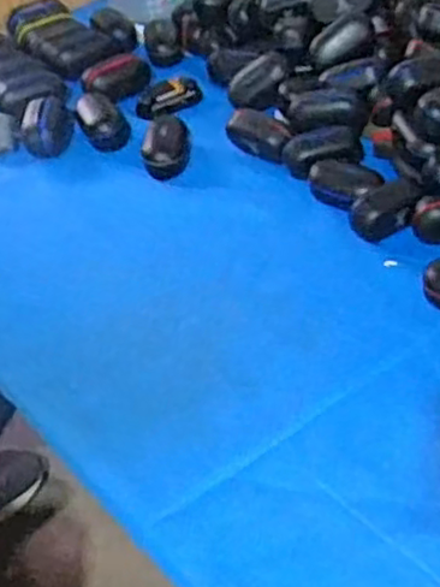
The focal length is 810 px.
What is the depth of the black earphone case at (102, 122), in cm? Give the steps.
Opposite edges: (83, 94), (120, 148)
Real size ≈ 6.1 cm
Size in the image = √((120 − 83)² + (148 − 94)²) = 65 px
Depth = focal length × real size ÷ size in the image = 810 × 6.1 ÷ 65 = 76.0 cm
